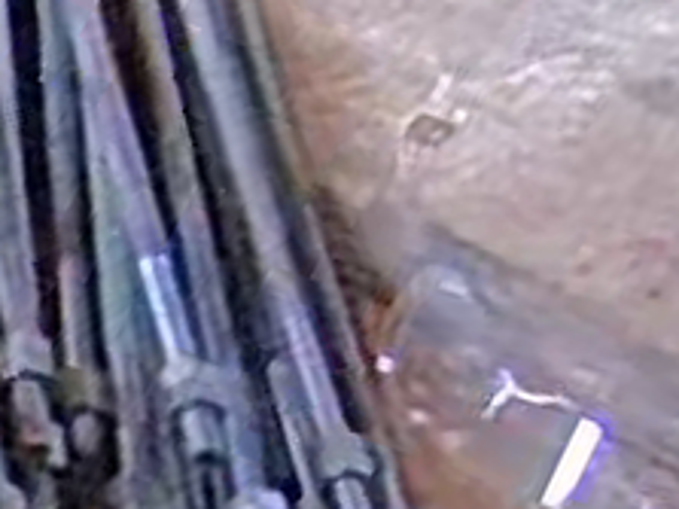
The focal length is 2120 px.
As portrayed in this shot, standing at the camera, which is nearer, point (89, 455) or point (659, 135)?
point (89, 455)

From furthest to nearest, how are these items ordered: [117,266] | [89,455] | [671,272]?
[671,272]
[117,266]
[89,455]

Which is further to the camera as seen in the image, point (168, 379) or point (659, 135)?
point (659, 135)

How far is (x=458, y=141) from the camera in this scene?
3.109 ft

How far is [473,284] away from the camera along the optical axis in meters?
0.836

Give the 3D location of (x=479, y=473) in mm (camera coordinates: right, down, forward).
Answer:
(51, 80, 779)

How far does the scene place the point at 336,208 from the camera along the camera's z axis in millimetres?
870

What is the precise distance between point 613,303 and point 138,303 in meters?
0.221

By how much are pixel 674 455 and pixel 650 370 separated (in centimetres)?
4.1

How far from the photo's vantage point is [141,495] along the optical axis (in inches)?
26.34

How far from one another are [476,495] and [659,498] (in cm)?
6.4

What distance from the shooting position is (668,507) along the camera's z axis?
76.8 centimetres

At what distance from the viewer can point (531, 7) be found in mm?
1026

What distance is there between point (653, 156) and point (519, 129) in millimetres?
60

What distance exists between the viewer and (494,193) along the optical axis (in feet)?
3.023

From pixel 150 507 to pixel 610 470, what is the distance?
0.191 meters

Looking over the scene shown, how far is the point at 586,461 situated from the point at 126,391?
186mm

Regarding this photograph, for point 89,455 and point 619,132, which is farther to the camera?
point 619,132

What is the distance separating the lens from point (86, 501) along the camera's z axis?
2.171 ft

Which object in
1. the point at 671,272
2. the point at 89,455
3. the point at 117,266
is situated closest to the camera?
the point at 89,455

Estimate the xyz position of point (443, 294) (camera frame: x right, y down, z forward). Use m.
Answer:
(0.040, 0.015, 0.827)

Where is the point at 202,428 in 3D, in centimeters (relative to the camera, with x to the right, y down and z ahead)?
(-4.3, 5.5, 67.3)

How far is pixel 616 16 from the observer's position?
3.352 ft
